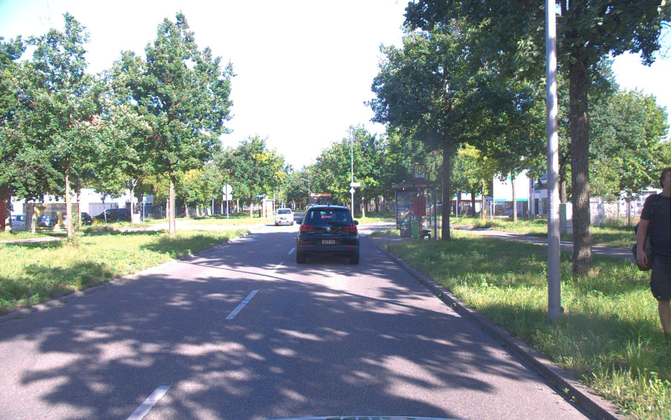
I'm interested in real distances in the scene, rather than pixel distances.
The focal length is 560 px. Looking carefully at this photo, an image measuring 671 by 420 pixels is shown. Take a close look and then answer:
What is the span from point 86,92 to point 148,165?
984cm

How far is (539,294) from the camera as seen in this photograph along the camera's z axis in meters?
8.42

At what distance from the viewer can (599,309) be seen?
713 centimetres

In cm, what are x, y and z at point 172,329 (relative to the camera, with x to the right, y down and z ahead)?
(-220, 153, 737)

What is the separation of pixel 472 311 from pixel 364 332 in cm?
202

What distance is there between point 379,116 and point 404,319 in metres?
13.9

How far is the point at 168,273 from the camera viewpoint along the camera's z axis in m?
14.7

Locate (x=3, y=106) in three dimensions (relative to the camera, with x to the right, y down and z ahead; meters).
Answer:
(-19.02, -5.39, 31.82)

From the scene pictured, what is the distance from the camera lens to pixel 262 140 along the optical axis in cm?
6676

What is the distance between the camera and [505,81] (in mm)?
10392

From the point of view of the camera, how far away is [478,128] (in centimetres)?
2464

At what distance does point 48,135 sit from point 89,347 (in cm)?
1240

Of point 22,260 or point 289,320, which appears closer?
point 289,320

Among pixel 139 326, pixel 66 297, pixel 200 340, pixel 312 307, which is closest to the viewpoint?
pixel 200 340

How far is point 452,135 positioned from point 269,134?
4611cm

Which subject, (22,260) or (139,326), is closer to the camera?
(139,326)

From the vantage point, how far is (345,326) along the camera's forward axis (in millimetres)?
7491

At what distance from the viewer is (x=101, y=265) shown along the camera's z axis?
46.3 ft

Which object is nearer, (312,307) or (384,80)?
(312,307)

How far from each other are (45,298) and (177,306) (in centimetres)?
287

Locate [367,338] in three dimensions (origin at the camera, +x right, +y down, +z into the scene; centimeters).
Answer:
(33, 154, 688)

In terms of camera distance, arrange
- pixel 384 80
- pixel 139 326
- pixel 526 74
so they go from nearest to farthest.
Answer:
pixel 139 326, pixel 526 74, pixel 384 80

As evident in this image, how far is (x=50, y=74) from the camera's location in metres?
17.8
